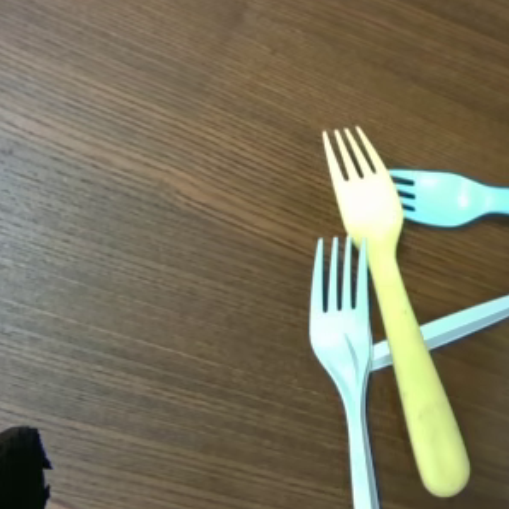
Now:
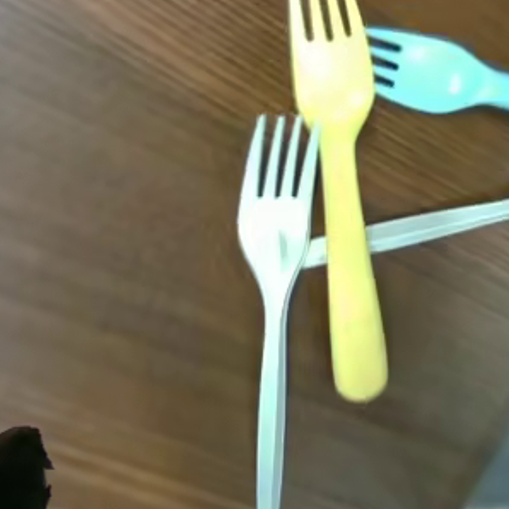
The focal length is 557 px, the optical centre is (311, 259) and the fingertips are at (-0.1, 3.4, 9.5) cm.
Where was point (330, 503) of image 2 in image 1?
out of view
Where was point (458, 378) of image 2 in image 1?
out of view
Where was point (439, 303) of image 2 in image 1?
[500, 391]
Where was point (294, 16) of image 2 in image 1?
[332, 165]
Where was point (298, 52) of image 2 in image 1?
[339, 190]
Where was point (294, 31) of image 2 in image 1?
[334, 176]
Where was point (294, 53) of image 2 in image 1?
[337, 191]
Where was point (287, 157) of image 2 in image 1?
[344, 274]
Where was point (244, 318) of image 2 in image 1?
[328, 426]
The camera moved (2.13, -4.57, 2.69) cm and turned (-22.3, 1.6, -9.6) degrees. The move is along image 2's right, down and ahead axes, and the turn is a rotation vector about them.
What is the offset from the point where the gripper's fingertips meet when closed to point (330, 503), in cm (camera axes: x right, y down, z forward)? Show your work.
Match in image 1: out of view, so can't triangulate
Depth by eye ≈ 23.9 cm
Right of the camera = (x - centre x) * depth / focal length = (330 - 311) * 23.9 / 557 = 0.8 cm
Down from the camera = (y - centre y) * depth / focal length = (503 - 259) * 23.9 / 557 = 10.5 cm
From the fingertips = (right, down, depth) - fingertips = (0.8, 10.5, 23.9) - (-0.1, 3.4, 9.5) = (0.9, 7.1, 14.4) cm
If I closed now, would that point be between the fingertips? no
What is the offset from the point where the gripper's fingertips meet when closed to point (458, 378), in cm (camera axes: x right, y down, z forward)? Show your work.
Match in image 1: out of view, so can't triangulate
Depth by eye ≈ 24.0 cm
Right of the camera = (x - centre x) * depth / focal length = (458 - 311) * 24.0 / 557 = 6.3 cm
Down from the camera = (y - centre y) * depth / focal length = (378 - 259) * 24.0 / 557 = 5.1 cm
From the fingertips = (right, down, depth) - fingertips = (6.3, 5.1, 24.0) - (-0.1, 3.4, 9.5) = (6.4, 1.7, 14.5) cm
If I closed now, would that point be between the fingertips? no
